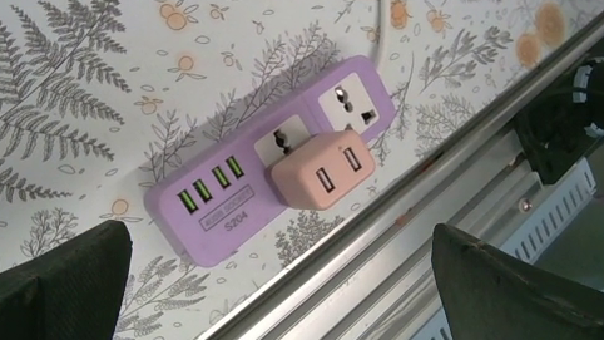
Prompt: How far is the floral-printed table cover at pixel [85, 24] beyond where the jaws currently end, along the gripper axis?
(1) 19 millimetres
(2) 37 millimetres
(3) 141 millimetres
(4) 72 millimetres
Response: (3)

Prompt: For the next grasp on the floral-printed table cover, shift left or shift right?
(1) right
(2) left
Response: (2)

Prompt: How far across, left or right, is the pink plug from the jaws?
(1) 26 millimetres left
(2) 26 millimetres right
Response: (2)

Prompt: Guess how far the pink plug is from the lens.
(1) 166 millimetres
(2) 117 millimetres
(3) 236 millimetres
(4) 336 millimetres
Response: (3)

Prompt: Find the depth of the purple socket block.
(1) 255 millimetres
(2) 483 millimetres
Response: (1)

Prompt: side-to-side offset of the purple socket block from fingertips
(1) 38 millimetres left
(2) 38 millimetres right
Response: (1)

